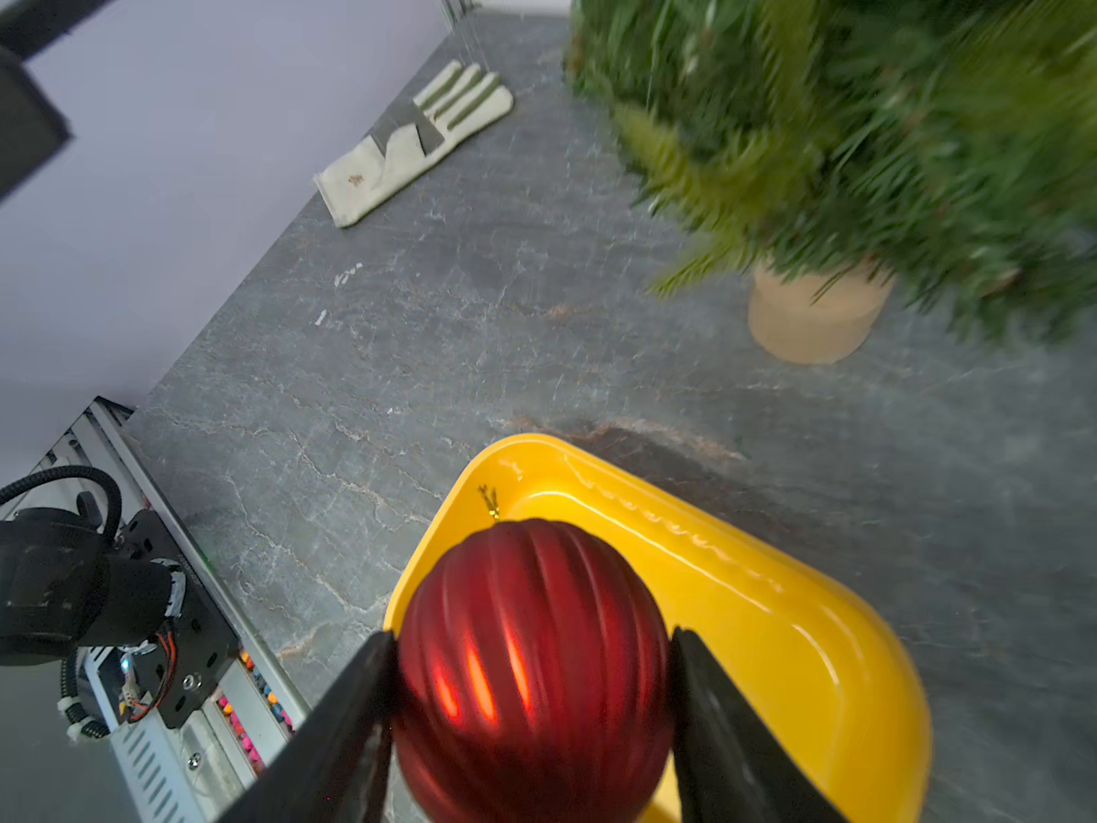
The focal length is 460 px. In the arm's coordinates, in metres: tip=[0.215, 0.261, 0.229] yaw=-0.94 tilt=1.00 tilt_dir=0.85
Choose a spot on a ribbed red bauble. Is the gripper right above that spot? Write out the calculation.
Ribbed red bauble: pixel (533, 724)
Going straight down, the gripper lands at: (529, 663)
Offset right in the image ≈ 0.009 m
Offset up in the image ≈ -0.008 m
Image right, in the arm's axes = (cos(yaw), sin(yaw)) = (cos(-0.94), sin(-0.94)) = (0.590, -0.808)
Image up, in the arm's axes = (-sin(yaw), cos(yaw)) = (0.808, 0.590)
Move = offset right × image right + offset up × image up = 0.009 × (0.590, -0.808) + (-0.008) × (0.808, 0.590) = (-0.001, -0.012) m
Target = tip + move = (0.215, 0.261) + (-0.001, -0.012) = (0.214, 0.249) m
Length of the move = √((-0.001)² + (-0.012)²) = 0.012 m
Lined up (within 0.02 m)? 0.012 < 0.02, so yes
